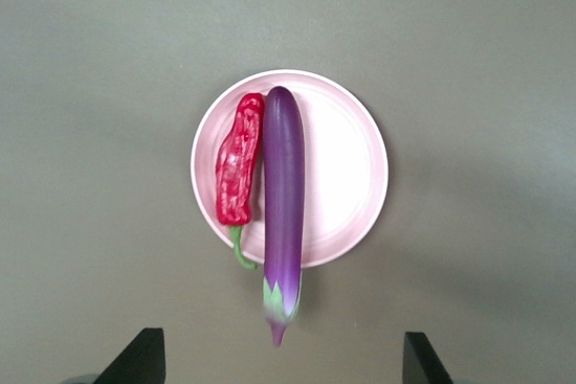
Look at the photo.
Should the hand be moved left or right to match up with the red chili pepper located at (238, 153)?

Should be left.

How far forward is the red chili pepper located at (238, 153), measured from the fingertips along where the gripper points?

24.1 centimeters ahead.

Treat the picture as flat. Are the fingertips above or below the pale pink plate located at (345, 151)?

In the picture, the fingertips are below the pale pink plate located at (345, 151).

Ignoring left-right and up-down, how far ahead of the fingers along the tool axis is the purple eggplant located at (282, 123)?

21.6 centimeters ahead.

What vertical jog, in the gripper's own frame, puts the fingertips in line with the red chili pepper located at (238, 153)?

Move the gripper 8.9 centimeters up.

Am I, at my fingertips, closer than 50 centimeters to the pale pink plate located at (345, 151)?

Yes

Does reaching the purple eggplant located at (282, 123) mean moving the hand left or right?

It's left for the purple eggplant located at (282, 123).

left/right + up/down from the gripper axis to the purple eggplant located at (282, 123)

The gripper should go 1.5 centimeters left and 11.5 centimeters up.

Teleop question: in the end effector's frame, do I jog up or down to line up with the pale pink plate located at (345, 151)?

Shift up.

